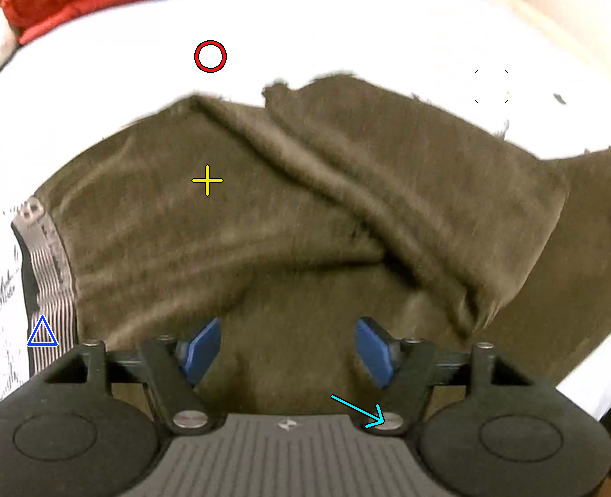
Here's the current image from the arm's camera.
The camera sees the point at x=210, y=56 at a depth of 0.416 meters.
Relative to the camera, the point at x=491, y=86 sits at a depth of 0.452 meters.
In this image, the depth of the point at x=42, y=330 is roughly 0.213 meters.
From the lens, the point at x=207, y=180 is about 0.282 meters away.
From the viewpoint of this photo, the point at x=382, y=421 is 0.062 meters away.
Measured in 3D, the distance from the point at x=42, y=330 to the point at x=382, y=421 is 0.287 meters.
